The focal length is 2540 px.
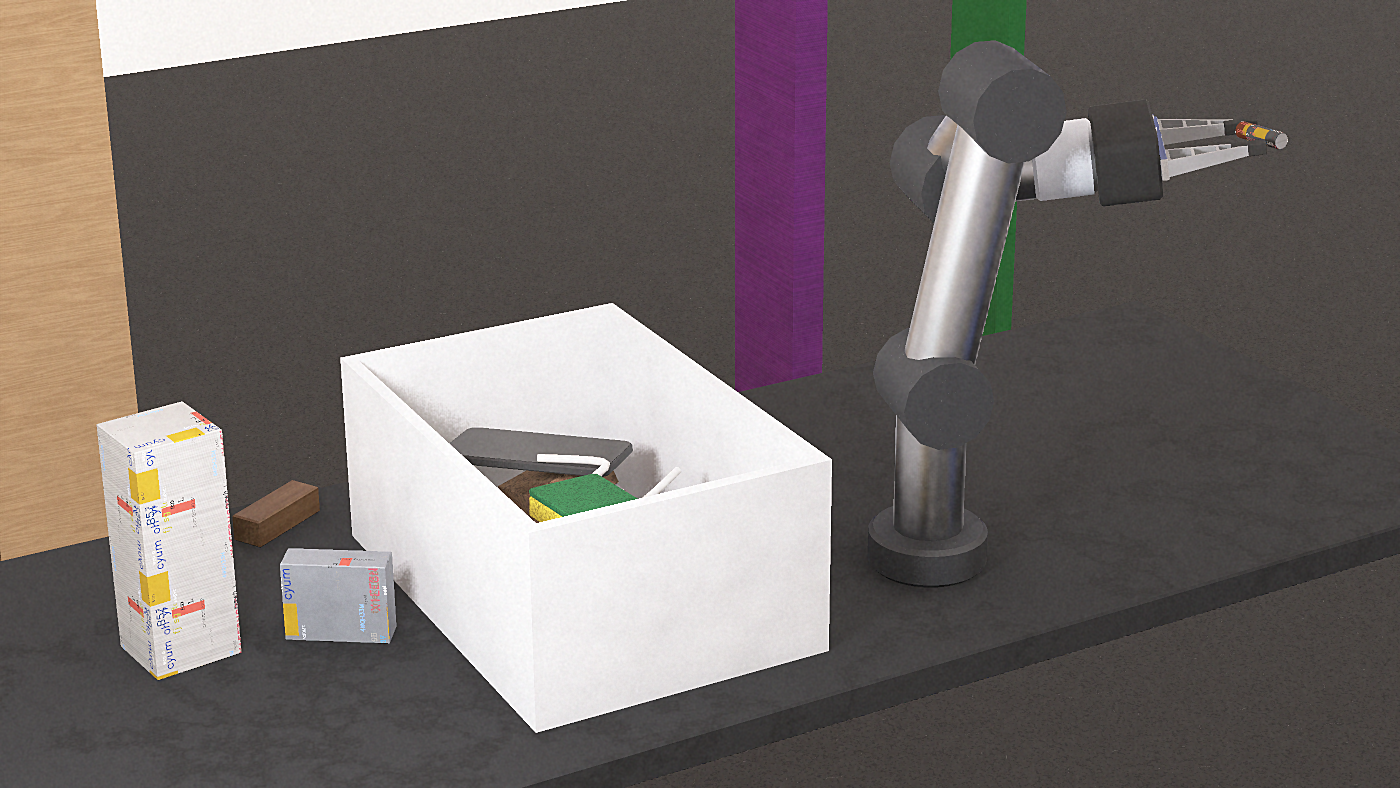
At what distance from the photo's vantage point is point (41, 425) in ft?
10.741

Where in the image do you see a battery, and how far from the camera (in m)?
(1262, 133), 2.095 m

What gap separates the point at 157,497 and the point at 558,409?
44.4 centimetres

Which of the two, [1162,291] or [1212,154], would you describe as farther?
[1162,291]

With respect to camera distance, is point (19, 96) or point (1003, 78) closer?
point (1003, 78)

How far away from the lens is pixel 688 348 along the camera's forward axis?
4.909 meters

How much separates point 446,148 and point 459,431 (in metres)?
3.881

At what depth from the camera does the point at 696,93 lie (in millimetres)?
6453

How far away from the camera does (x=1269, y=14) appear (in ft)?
23.350

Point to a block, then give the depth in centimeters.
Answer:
(276,513), 222.7 centimeters

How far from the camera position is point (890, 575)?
2.151 m

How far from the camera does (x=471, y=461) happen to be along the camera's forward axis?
215.6 centimetres

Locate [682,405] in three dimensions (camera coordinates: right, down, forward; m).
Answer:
(-0.015, 0.010, 2.171)

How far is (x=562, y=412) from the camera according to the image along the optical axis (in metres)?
2.287

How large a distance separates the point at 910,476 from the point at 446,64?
4.745 metres

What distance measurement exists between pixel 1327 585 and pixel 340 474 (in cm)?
166.5

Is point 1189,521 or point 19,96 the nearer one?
point 1189,521

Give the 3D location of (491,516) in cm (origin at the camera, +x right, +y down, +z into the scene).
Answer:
(-15.8, 9.3, 192.6)

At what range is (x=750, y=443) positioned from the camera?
2.072 metres
